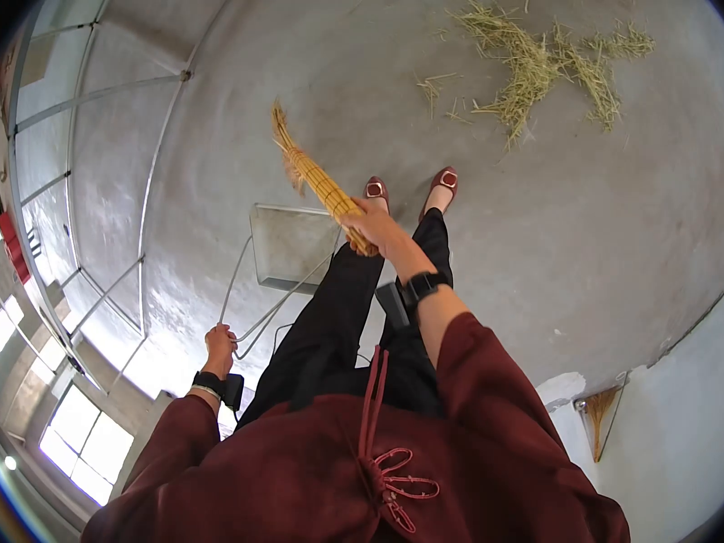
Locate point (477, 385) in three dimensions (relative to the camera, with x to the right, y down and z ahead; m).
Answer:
(0.125, 0.127, 0.269)

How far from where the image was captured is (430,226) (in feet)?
2.714

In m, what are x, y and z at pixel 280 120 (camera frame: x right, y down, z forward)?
(-0.245, -0.441, 0.705)

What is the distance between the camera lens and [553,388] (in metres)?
1.577

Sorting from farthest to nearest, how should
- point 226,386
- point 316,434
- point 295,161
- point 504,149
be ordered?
point 504,149
point 295,161
point 226,386
point 316,434

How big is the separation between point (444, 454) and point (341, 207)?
41.9 centimetres

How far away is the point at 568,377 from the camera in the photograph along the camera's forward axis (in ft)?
4.798

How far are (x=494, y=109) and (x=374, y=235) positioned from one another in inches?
26.70

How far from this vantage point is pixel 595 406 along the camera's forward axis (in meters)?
1.494

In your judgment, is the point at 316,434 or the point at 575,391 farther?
the point at 575,391

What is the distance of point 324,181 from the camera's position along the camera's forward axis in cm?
54.2

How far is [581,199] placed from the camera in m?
0.810

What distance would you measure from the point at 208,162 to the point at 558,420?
2.920 metres

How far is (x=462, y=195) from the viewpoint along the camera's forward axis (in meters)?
0.897

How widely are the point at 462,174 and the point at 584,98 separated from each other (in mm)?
587

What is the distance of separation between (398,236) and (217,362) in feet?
1.388

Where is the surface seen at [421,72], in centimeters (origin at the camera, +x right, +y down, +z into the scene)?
(17.9, -62.3, 69.2)

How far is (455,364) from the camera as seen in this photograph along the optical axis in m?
0.302

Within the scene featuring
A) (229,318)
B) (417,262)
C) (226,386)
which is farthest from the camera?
(229,318)

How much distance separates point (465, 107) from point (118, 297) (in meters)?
2.871

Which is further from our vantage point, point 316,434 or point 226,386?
point 226,386

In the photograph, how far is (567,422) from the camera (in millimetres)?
1599
